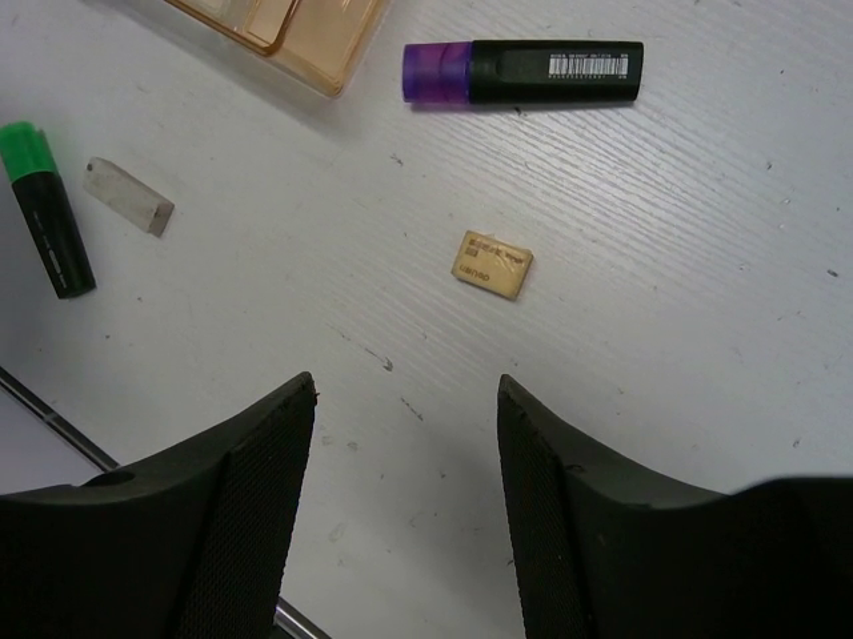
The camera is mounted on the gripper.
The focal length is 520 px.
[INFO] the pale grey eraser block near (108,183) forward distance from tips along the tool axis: 16.7 centimetres
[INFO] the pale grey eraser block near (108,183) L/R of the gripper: Left
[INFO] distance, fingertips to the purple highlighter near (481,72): 15.6 centimetres
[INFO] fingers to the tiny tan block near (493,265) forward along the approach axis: 9.2 centimetres
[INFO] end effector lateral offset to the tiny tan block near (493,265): Right by 3.6 centimetres
